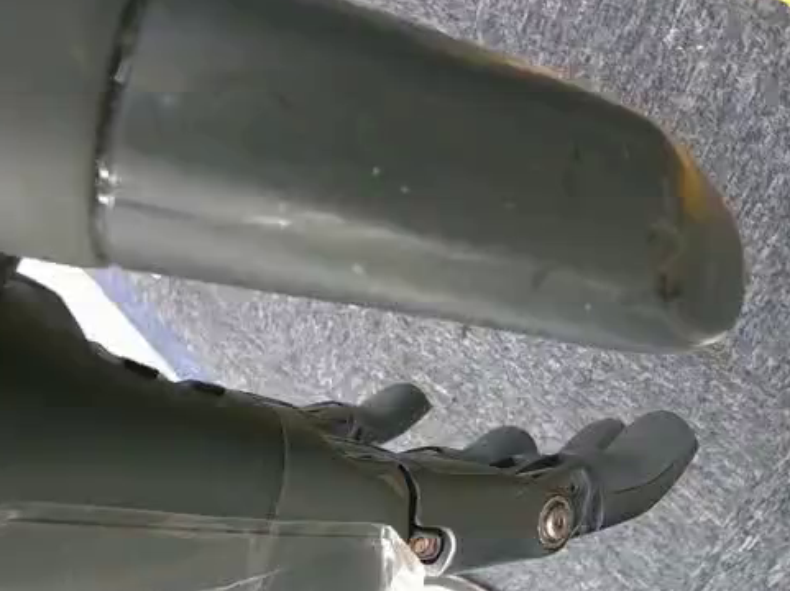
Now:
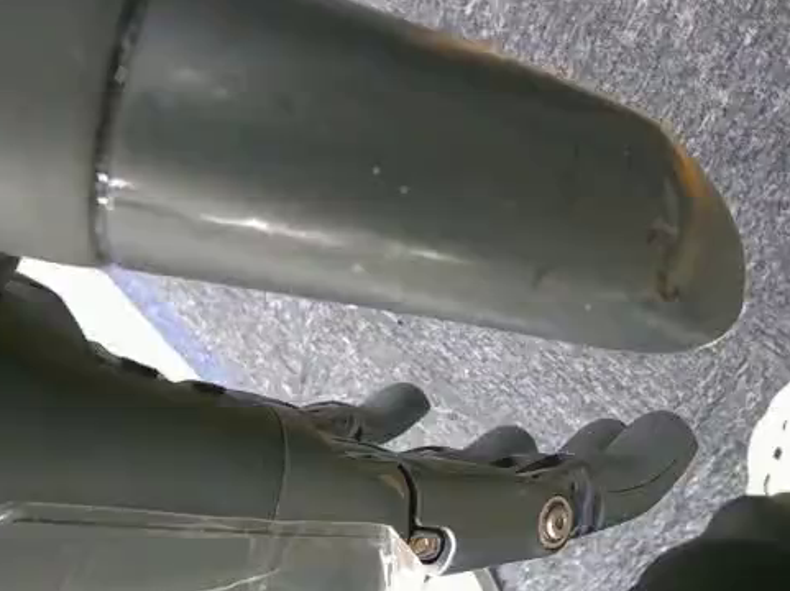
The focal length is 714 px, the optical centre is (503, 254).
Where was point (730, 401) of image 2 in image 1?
out of view
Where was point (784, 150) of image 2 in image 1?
out of view
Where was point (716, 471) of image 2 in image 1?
out of view
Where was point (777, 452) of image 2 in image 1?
out of view
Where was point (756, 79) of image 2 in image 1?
out of view
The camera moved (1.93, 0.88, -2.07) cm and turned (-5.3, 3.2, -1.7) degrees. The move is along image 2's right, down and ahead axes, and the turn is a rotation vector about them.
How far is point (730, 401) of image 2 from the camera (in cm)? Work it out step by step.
Match in image 1: out of view, so can't triangulate
Depth by eye ≈ 72.6 cm
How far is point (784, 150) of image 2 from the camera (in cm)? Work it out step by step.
Match in image 1: out of view, so can't triangulate
Depth by eye ≈ 60.2 cm
